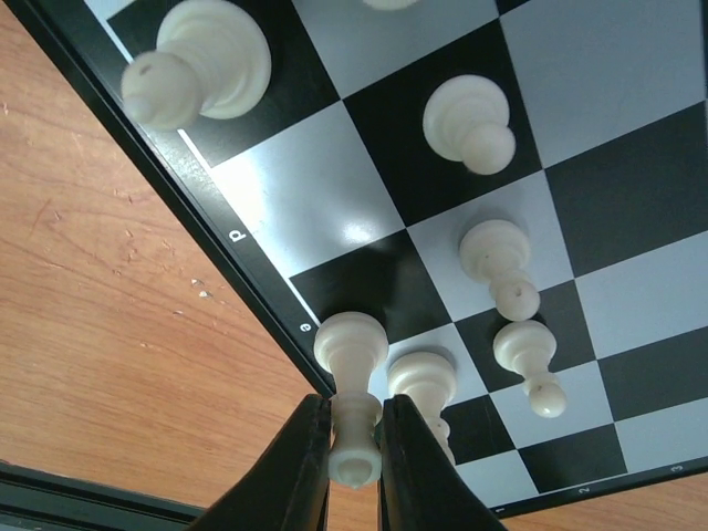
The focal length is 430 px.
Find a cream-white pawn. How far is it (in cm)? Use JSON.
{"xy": [524, 345], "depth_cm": 11.0}
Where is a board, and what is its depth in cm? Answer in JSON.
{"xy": [328, 204], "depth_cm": 9.6}
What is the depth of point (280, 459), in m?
0.061
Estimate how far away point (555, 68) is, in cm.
8.0
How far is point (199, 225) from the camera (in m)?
0.099
